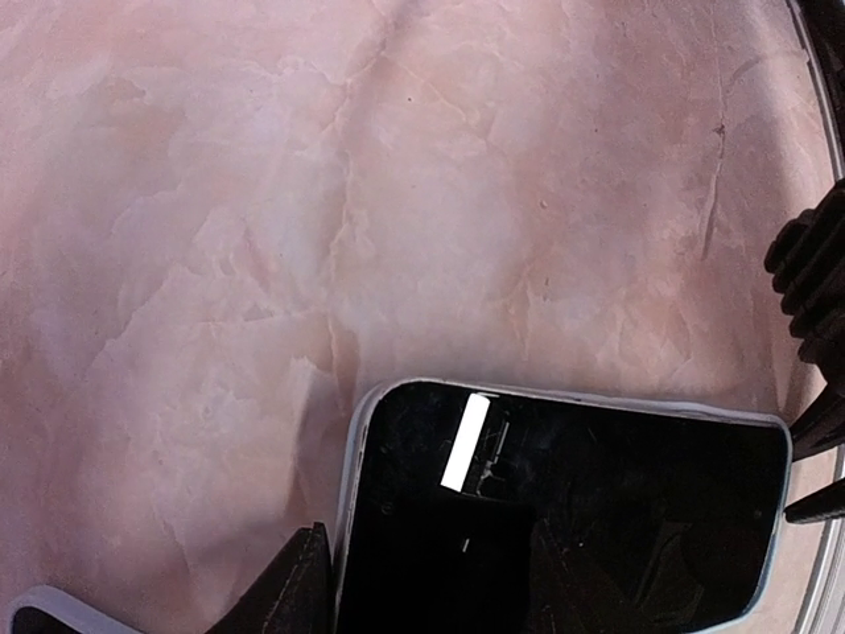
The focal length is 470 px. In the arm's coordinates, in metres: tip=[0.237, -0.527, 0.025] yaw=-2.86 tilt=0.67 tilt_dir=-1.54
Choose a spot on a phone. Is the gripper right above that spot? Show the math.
Phone: at (503, 509)
Where the gripper would land: (420, 536)
Gap right in the image ≈ 0.021 m
Gap up in the image ≈ 0.005 m
Image right, in the arm's axes = (cos(yaw), sin(yaw)) = (cos(-2.86), sin(-2.86)) = (-0.961, -0.278)
Image up, in the arm's axes = (-sin(yaw), cos(yaw)) = (0.278, -0.961)
Move = gap right × image right + gap up × image up = 0.021 × (-0.961, -0.278) + 0.005 × (0.278, -0.961) = (-0.019, -0.011) m
Goal = tip + move = (0.237, -0.527) + (-0.019, -0.011) = (0.218, -0.538) m
Length of the move = √((-0.019)² + (-0.011)²) = 0.022 m
Lined up (within 0.02 m)? 0.022 ≥ 0.02, so no
